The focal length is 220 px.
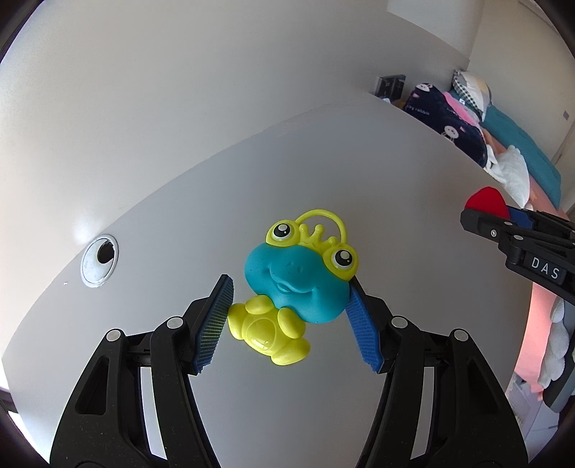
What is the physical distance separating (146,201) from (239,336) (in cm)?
21.1

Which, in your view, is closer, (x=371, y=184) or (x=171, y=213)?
(x=171, y=213)

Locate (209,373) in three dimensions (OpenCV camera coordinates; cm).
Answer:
(-6.3, 11.4, 14.0)

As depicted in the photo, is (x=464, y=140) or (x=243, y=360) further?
(x=464, y=140)

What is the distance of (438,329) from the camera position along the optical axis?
0.16 meters

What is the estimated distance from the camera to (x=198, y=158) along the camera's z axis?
0.840 ft

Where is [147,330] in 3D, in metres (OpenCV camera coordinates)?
(-0.125, 0.090, 0.152)

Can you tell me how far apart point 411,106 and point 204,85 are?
583 mm

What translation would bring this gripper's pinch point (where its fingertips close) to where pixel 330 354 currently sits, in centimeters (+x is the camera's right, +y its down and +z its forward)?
(3.4, 6.5, 2.4)

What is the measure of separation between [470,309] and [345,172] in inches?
8.87

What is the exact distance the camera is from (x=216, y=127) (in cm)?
24.5

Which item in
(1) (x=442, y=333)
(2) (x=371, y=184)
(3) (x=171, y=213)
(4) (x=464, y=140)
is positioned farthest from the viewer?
(4) (x=464, y=140)

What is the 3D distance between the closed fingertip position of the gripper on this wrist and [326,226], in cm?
10.3

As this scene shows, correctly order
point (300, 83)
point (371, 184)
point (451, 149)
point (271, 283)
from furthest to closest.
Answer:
1. point (451, 149)
2. point (300, 83)
3. point (371, 184)
4. point (271, 283)

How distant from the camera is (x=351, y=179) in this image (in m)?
0.26

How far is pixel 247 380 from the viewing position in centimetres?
14.1

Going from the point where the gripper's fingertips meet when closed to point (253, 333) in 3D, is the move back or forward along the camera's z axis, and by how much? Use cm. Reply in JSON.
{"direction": "back", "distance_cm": 3.6}

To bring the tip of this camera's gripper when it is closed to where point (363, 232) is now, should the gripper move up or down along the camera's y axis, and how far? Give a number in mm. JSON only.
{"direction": "up", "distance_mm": 31}

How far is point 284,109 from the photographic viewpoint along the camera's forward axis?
0.30m

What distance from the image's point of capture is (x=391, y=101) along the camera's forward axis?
0.52 m

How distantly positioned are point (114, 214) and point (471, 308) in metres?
0.42

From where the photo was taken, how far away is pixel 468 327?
0.529 feet

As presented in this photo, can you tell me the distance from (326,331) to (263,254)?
10.1 centimetres

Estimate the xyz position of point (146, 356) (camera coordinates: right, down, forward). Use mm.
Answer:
(-53, 48, 60)

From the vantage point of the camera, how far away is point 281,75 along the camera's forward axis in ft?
0.83

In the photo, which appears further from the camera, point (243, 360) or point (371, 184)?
point (371, 184)

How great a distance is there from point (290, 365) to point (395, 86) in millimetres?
673
